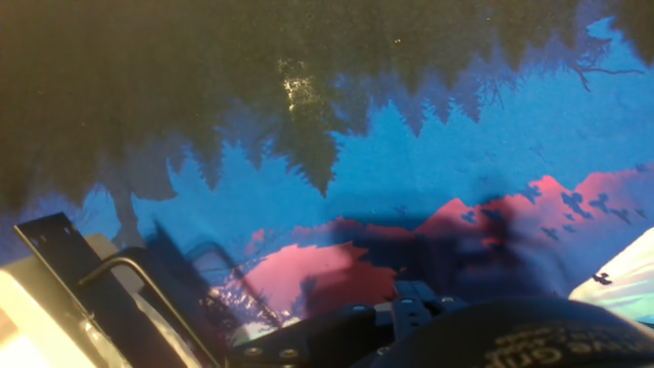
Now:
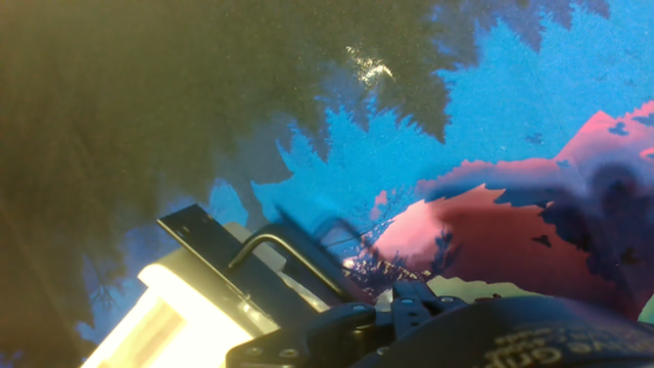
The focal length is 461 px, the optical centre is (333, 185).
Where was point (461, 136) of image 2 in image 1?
[341, 194]
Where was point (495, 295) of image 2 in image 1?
hidden
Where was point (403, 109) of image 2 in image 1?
[295, 158]
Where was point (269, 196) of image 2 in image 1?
[148, 211]
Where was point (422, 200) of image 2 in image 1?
[295, 245]
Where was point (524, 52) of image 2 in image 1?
[406, 134]
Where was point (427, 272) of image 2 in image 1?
[286, 312]
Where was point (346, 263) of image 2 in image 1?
[212, 291]
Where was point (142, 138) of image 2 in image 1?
[26, 126]
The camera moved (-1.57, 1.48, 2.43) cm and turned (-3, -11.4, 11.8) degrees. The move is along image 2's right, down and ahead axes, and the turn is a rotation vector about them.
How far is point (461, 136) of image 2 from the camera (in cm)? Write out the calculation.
Same point in image 1: (341, 194)
Lens distortion: small
With the camera's turn undone = (341, 194) rotated by (3, 11.4, -11.8) degrees = (433, 158)
Shift in x = 433 - 461 = -28 px
Pixels from centre = 433 - 333 = 100 px
Depth = (focal length * move right - pixels from centre * move ahead) / shift = (461 * (-1.57) - 100 * 2.43) / (-28) = (-723.77 - 243) / (-28) = -966.77 / (-28) = 34.5 cm
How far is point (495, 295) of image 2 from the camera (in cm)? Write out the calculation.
Same point in image 1: hidden, so can't triangulate
Estimated depth ~ 35.5 cm
